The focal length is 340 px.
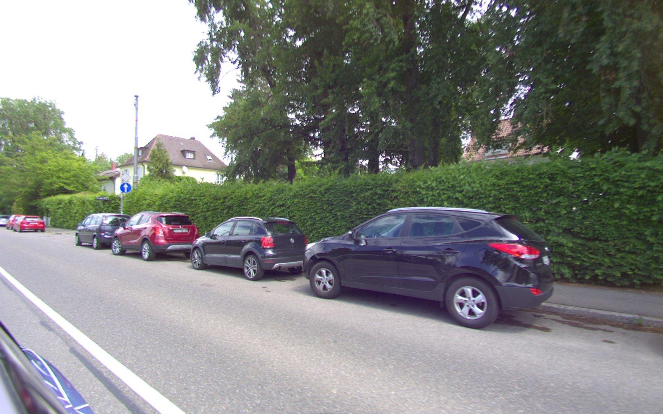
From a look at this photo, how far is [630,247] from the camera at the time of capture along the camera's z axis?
21.4ft

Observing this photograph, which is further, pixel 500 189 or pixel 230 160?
pixel 230 160

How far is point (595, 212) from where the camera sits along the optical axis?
6816mm

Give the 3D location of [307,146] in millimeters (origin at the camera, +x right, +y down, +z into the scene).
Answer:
(-1116, -3364, 20173)

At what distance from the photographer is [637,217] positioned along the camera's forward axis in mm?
6410

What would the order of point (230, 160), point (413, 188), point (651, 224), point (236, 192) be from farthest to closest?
point (230, 160)
point (236, 192)
point (413, 188)
point (651, 224)

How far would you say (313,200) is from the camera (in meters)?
11.8

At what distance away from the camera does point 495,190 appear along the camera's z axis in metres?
7.97

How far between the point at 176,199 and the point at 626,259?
695 inches

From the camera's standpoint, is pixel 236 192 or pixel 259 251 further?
pixel 236 192

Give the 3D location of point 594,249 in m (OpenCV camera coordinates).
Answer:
(5.41, 0.86, 6.95)

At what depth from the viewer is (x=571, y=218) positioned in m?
7.10

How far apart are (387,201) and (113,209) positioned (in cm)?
2699

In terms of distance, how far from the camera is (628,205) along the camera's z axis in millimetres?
6468

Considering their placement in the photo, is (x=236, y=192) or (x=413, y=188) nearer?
(x=413, y=188)

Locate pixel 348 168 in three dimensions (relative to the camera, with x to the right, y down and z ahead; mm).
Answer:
(1055, -1710, 16433)

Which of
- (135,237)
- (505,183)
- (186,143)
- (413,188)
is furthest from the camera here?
(186,143)

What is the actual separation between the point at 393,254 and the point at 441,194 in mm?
4073

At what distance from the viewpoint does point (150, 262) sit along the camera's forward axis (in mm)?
11615

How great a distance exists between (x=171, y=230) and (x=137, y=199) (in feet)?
38.4

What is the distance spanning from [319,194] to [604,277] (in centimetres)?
763

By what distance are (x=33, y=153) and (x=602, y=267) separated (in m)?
63.8

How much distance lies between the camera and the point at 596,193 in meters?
6.84
